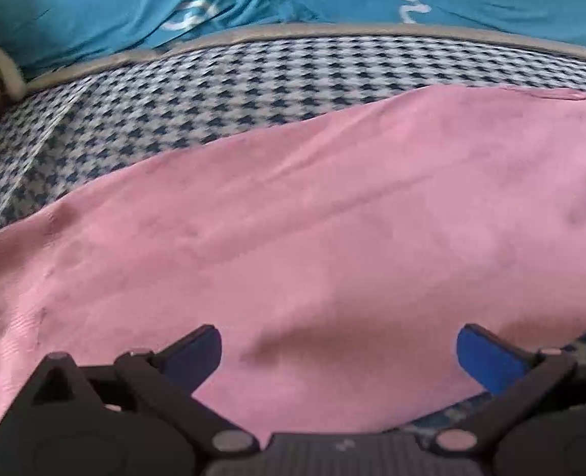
How far away from the viewer does pixel [20, 230] sit, in cm? Answer in JSON.
Answer: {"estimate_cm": 21.3}
Between pixel [320, 198] and pixel [27, 155], what's closest to the camera? Answer in JSON.
Answer: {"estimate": "pixel [320, 198]"}
Give an estimate of the distance between pixel [26, 150] and pixel [27, 155]. I need it in cm. Answer in JSON.
Answer: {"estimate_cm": 1.3}
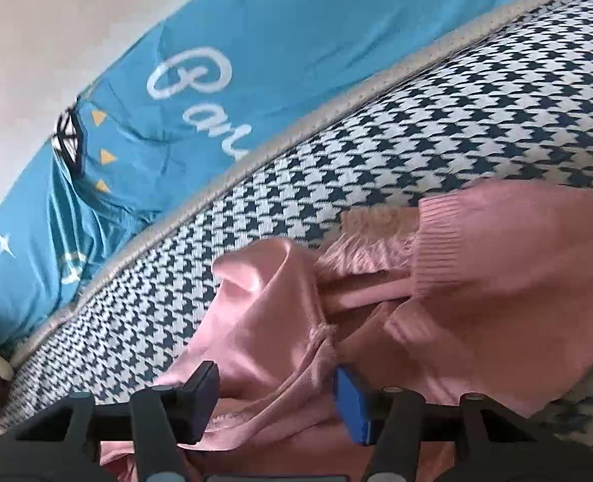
How far away from the viewer does pixel [554, 386] sit, in cm? Answer in JSON.
Answer: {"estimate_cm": 11.4}
Between pixel [40, 298] and pixel [278, 294], what's closest to the camera? Answer in JSON.
Answer: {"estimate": "pixel [278, 294]"}
Give an estimate of the distance between pixel [278, 294] and pixel [59, 108]. I need it in cm. Answer in JSON.
Answer: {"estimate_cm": 43.8}
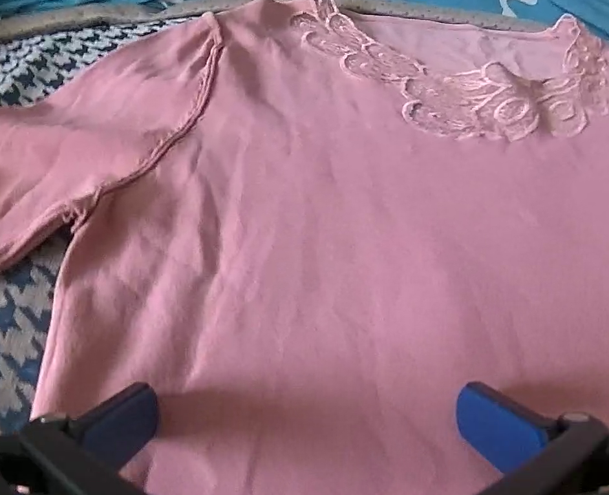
How far away from the viewer does pixel [415, 430] sit, in cm? Answer in JSON.
Answer: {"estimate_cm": 14.7}
Give an estimate of the distance between pixel [89, 96] and pixel [187, 321]. I need it in cm. Answer in JSON.
Answer: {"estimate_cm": 16.8}
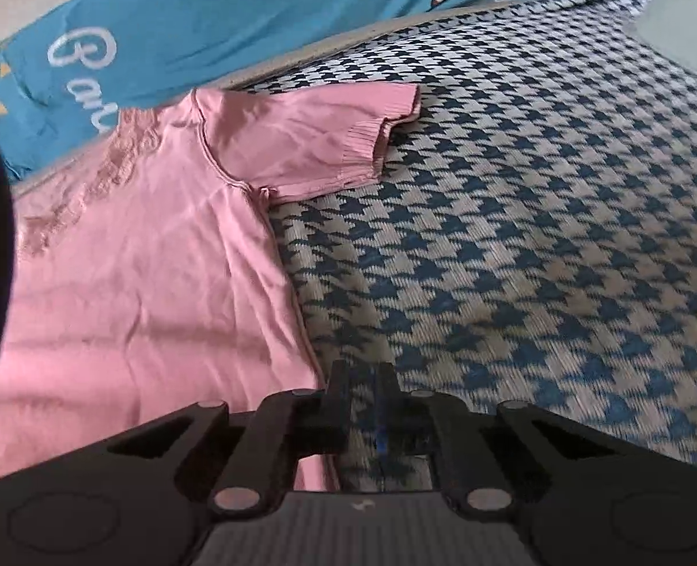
How far away from the viewer does pixel [13, 124] sit, in cm? Answer in JSON.
Answer: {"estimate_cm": 38.0}
Give an estimate of the distance between pixel [13, 124] and pixel [150, 315]. I need it in cm. Answer in JSON.
Answer: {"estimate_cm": 37.7}
